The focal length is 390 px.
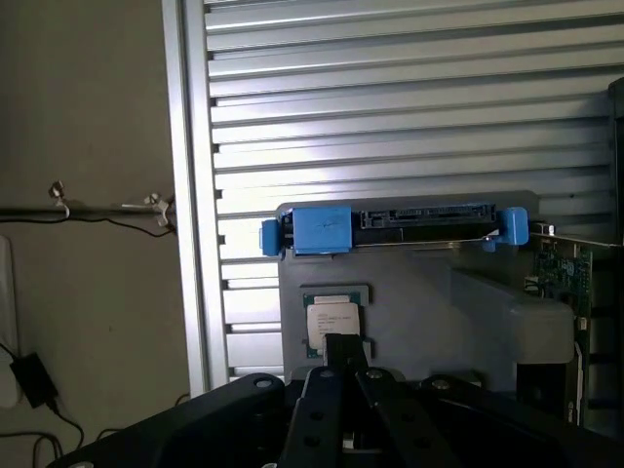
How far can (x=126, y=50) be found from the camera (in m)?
1.15

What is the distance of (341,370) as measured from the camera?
4.52 inches

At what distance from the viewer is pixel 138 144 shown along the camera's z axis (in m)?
1.16

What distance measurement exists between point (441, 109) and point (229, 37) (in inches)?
7.48

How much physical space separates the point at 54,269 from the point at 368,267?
1249 millimetres

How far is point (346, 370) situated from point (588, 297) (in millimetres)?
198

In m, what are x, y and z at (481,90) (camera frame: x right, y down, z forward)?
(0.140, -0.122, 0.314)

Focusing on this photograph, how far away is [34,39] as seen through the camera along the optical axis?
1.18m

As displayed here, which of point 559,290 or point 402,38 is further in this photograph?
point 402,38

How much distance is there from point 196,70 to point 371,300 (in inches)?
9.77

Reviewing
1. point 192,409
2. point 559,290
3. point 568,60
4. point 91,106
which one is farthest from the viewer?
point 91,106

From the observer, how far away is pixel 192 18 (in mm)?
327

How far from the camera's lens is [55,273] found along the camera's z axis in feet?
3.98

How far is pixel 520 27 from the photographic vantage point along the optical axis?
309 mm

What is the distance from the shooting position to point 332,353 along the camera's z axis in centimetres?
13.4

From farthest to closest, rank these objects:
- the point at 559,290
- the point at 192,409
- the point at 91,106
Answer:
the point at 91,106
the point at 559,290
the point at 192,409

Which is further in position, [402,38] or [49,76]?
[49,76]

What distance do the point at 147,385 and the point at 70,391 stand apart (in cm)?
27.0

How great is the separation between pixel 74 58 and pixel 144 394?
1.07 meters

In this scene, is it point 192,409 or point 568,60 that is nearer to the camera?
point 192,409

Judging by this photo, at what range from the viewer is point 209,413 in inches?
3.53

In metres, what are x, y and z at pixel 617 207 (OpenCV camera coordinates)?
(0.239, -0.024, 0.296)

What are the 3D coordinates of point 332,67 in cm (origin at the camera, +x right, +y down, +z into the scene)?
(1.8, -14.4, 32.2)
